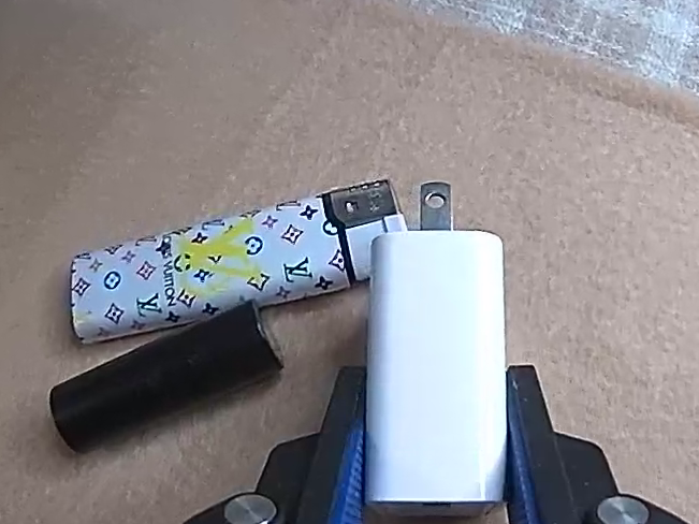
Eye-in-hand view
To approach the white charger from the side away from the black cylinder at (219,353), do I come in from the left or right, in the camera view?
A) right B) left
A
Suppose I rotate this shot 90° clockwise to make it portrait. Will the patterned lighter sit lower or higher in the frame than the white charger?
A) higher B) lower
A
